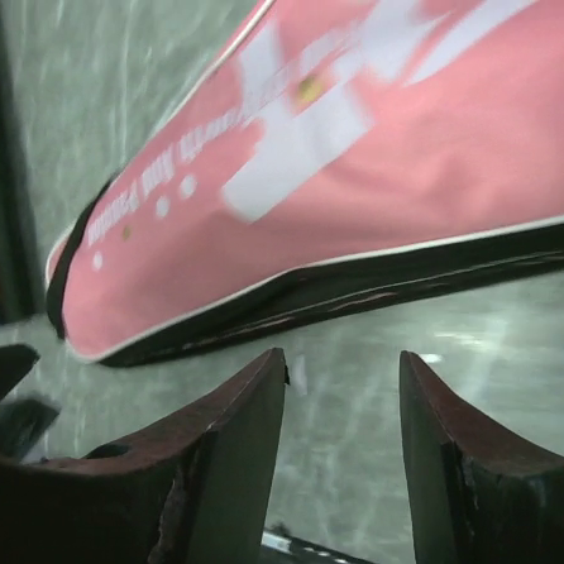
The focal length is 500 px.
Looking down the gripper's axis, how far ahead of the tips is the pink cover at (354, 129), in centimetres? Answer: About 11.0 centimetres, forward only.
